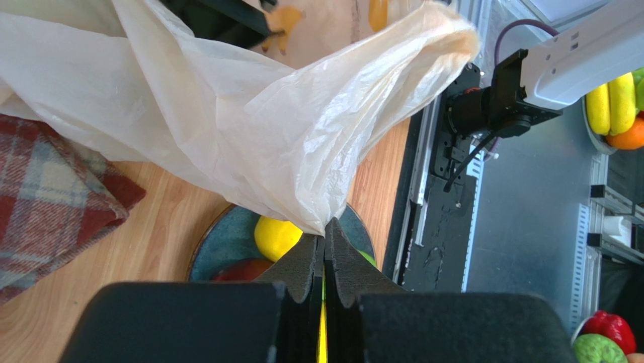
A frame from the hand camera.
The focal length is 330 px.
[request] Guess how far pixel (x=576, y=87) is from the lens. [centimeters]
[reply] Around 32.1 centimeters.
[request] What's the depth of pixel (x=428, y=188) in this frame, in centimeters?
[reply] Around 46.9 centimeters.
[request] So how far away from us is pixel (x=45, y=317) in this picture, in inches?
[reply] Around 10.0 inches.
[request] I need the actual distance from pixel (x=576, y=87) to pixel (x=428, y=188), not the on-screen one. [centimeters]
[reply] Around 20.7 centimeters.
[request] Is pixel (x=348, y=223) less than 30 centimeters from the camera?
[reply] No.
